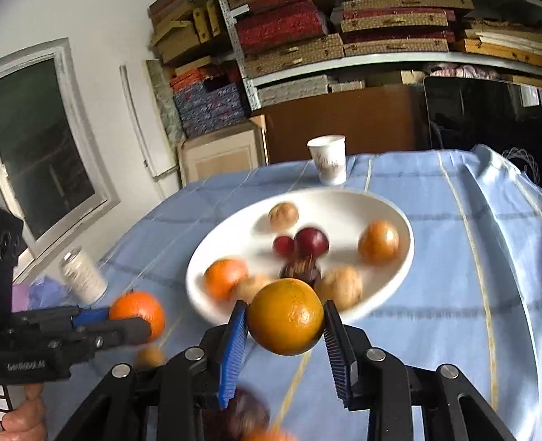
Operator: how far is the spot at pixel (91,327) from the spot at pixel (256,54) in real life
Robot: 143.8 centimeters
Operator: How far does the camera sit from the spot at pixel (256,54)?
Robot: 116.8 centimeters
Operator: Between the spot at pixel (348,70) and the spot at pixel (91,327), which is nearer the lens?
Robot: the spot at pixel (91,327)
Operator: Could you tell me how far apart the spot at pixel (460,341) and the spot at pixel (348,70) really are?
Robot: 139.8 centimeters
